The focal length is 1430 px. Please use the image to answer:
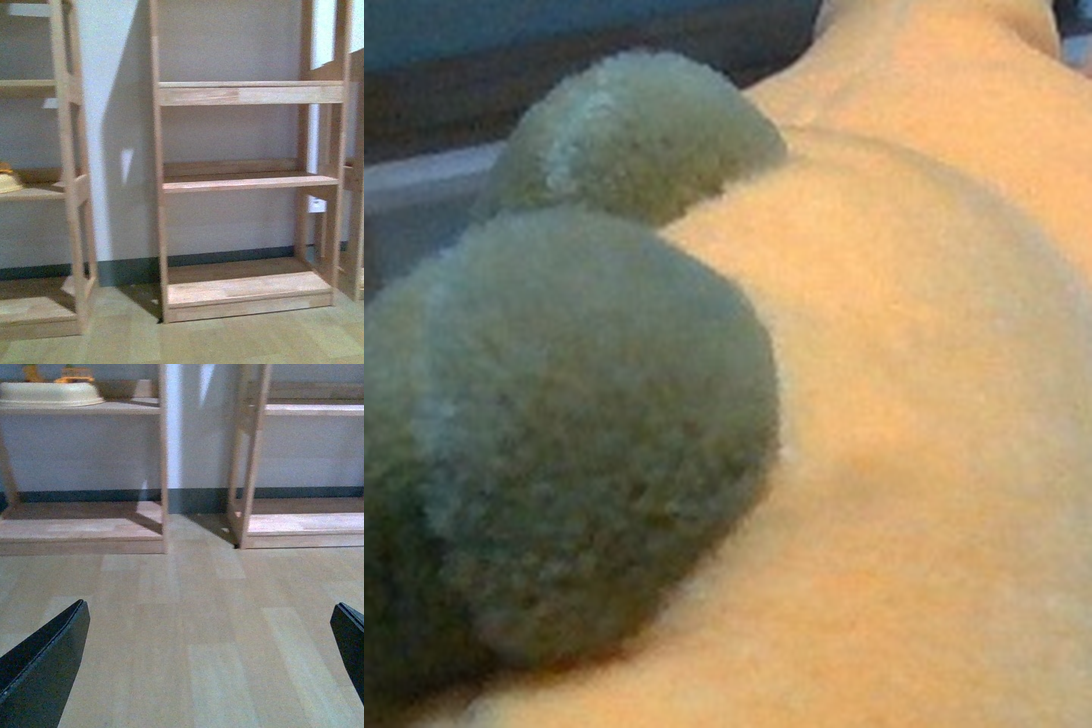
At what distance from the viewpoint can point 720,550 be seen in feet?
0.22

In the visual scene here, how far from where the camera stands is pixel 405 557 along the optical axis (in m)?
0.06

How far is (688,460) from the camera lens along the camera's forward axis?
0.06m

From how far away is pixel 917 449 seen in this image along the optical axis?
73 millimetres
